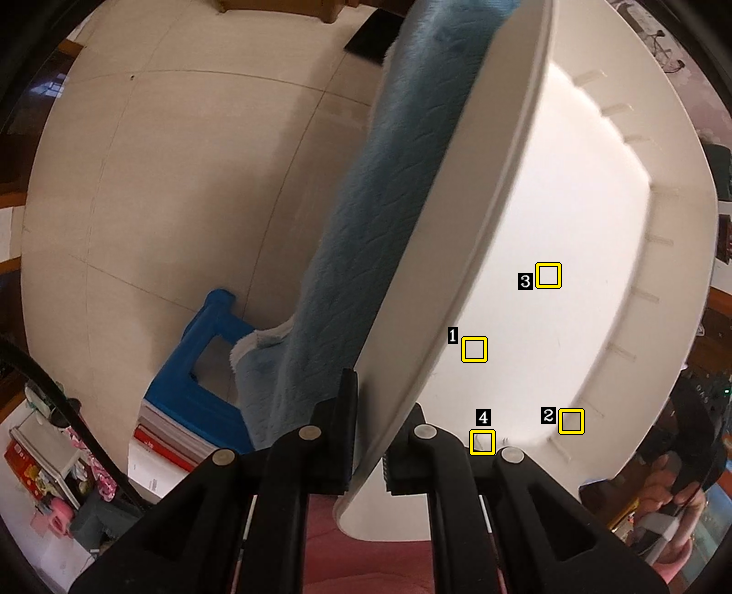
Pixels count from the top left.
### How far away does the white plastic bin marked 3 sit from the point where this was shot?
17.6 centimetres

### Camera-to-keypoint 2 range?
23.2 centimetres

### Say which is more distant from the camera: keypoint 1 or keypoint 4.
Keypoint 4

